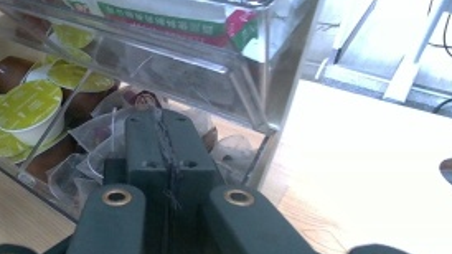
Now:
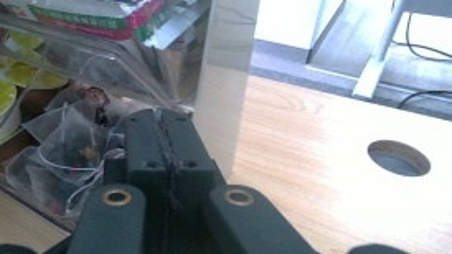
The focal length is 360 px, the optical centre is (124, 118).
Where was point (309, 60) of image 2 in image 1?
[337, 59]
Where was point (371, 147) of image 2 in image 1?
[443, 165]
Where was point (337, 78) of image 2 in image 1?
[367, 79]
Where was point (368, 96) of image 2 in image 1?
[401, 100]
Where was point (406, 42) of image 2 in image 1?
[443, 43]
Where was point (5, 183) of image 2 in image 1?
[48, 194]
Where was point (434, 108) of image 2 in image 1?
out of view
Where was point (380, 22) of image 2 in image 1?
[413, 21]
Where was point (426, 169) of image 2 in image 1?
out of view
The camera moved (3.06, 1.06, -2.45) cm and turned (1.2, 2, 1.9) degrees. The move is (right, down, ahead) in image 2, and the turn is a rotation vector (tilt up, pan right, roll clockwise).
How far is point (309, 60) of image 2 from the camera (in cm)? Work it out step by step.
In image 1: (337, 59)
Lens distortion: small
Corrected for the turn = (337, 59) rotated by (-1.2, -2, -1.9) degrees = (318, 61)
Disparity in x = 318 − 309 = 9 px, too small to triangulate
Estimated depth ≈ 168.1 cm
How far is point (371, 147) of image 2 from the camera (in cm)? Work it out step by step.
In image 1: (443, 165)
Lens distortion: small
Corrected for the turn = (443, 165) rotated by (-1.2, -2, -1.9) degrees = (423, 161)
Disparity in x = 423 − 371 = 52 px
Pixels from centre = 423 − 124 = 299 px
Depth = (focal length × move right − pixels from centre × move ahead) / disparity = (360 × 3.06 − 299 × (-2.45)) / 52 = (1101.6 − (-732.55)) / 52 = 1834.15 / 52 = 35.3 cm
